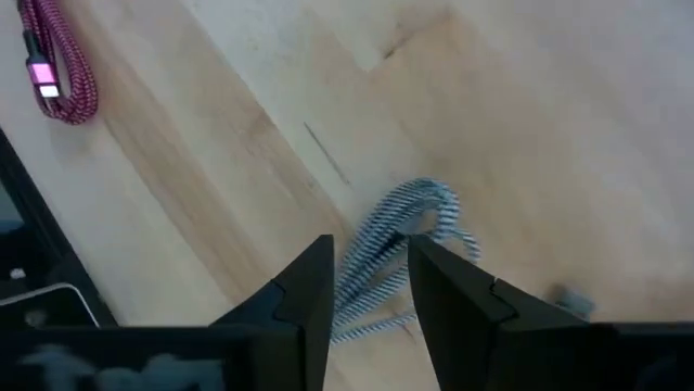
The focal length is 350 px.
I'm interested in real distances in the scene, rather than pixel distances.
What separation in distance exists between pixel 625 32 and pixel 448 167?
76 millimetres

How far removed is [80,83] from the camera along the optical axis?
7.23 inches

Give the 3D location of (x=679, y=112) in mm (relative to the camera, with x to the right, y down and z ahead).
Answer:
(114, -28, 120)

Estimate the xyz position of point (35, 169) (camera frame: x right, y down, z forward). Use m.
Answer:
(-0.182, -0.014, 0.205)

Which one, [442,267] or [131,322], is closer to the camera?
[442,267]

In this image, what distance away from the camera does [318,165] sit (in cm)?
15.7

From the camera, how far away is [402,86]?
0.15m

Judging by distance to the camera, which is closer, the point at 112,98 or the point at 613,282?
the point at 613,282

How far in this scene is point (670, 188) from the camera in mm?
122

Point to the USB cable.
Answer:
(396, 244)

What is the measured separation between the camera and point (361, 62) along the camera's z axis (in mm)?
150

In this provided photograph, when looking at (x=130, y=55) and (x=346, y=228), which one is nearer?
(x=346, y=228)

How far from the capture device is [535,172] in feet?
0.44

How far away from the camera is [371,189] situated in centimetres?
15.0

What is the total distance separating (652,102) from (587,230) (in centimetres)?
4.9

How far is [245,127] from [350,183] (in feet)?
0.19

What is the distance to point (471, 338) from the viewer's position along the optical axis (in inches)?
2.63

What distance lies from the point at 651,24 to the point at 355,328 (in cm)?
15.8

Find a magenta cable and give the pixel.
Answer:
[54,65]
